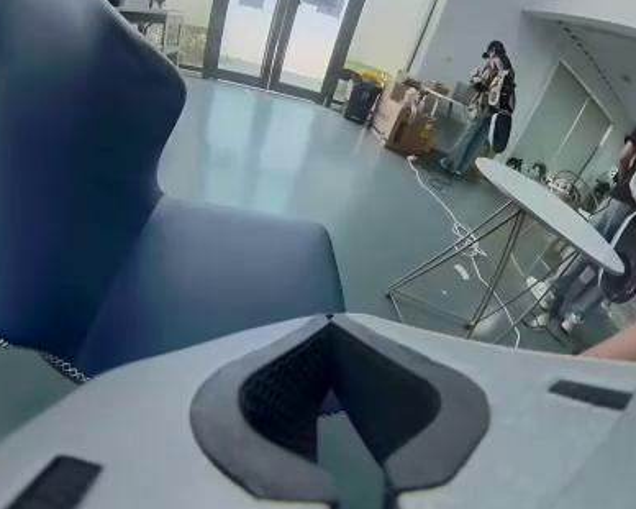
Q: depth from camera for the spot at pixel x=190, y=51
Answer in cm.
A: 220.1 cm.
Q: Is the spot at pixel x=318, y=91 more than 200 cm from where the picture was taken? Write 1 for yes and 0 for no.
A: 1
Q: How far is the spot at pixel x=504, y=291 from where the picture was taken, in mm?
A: Looks like 1316 mm.
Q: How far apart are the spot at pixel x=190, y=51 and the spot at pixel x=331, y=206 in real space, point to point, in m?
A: Roughly 2.846 m.
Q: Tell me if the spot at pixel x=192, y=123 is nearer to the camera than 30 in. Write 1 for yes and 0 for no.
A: 0
